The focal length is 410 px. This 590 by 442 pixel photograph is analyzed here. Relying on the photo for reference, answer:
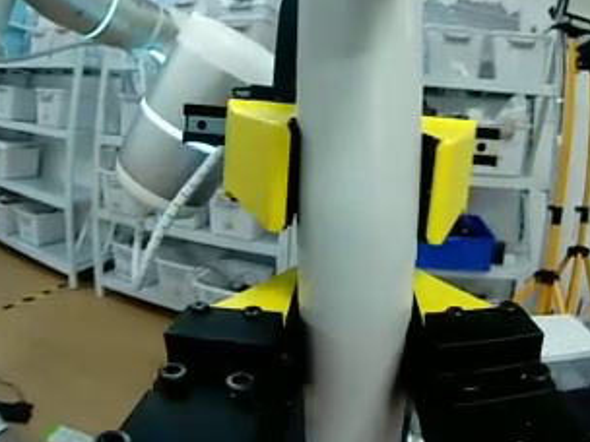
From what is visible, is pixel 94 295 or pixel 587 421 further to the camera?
pixel 94 295

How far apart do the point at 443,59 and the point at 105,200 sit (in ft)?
6.350

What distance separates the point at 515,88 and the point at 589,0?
51.3cm

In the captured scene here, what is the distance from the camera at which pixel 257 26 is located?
1.762 m

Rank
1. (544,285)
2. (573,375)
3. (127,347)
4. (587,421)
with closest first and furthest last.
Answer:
1. (587,421)
2. (573,375)
3. (544,285)
4. (127,347)

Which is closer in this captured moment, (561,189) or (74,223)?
(561,189)

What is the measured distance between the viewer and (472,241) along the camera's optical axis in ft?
5.281

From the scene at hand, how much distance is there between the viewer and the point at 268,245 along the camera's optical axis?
193.8cm

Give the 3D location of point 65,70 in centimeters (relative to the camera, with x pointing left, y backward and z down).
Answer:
(158.3, -230.8, -88.5)

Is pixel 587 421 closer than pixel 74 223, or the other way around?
pixel 587 421

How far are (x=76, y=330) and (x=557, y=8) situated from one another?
268.1 cm

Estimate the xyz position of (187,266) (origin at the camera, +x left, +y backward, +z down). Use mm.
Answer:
(557, -2079, 252)

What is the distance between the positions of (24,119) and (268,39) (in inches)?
79.12

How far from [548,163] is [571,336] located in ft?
5.862

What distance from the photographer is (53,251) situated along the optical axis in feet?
8.290

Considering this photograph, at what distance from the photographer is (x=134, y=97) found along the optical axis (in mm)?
2065

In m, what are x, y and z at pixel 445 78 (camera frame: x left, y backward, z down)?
(-0.636, -1.575, -0.593)

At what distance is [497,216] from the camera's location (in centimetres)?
212.9

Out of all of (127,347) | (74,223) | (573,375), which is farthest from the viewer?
(74,223)

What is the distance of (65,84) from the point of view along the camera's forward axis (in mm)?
2689

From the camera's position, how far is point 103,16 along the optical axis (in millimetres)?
501

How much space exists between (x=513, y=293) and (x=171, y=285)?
1837 millimetres

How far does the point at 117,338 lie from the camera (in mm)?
1891
